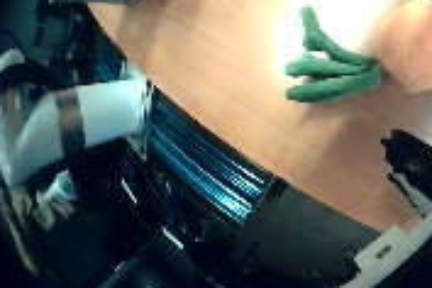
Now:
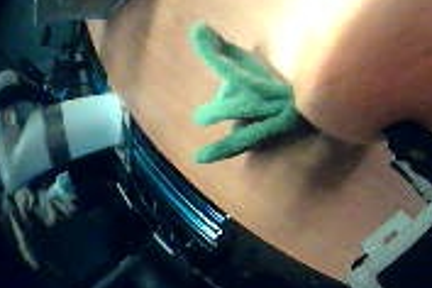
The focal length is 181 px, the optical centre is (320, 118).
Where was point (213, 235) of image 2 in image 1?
[241, 212]
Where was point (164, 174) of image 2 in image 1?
[192, 152]
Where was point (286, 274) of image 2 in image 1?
[288, 267]
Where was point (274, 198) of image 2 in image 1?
[326, 149]
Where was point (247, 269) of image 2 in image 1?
[248, 265]
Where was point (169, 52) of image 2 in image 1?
[223, 30]
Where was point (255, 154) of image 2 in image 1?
[312, 112]
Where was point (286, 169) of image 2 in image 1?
[339, 121]
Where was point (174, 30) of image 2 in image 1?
[229, 11]
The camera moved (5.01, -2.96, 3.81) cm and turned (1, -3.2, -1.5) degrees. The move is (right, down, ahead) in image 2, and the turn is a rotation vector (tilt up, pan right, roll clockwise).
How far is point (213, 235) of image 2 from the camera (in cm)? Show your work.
In image 1: (241, 212)
Lens distortion: too large to triangulate
Depth ~ 23.0 cm
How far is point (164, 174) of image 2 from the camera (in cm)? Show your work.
In image 1: (192, 152)
Lens distortion: too large to triangulate
Depth ~ 23.2 cm
